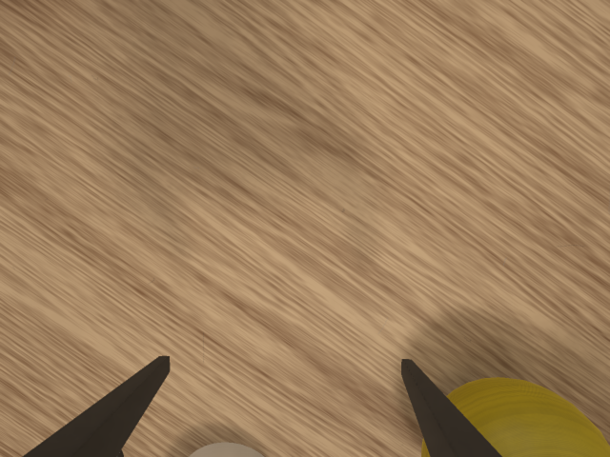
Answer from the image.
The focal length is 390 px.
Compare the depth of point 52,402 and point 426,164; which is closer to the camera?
Point 426,164.
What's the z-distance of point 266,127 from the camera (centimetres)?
Approximately 16.7 cm.
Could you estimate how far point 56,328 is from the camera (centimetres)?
Approximately 18.6 cm.
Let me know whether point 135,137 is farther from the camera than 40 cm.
No.
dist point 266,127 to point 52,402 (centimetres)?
Approximately 17.0 cm.
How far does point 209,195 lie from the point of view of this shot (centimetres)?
Approximately 17.2 cm.
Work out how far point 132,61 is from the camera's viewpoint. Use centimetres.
Approximately 16.7 cm.
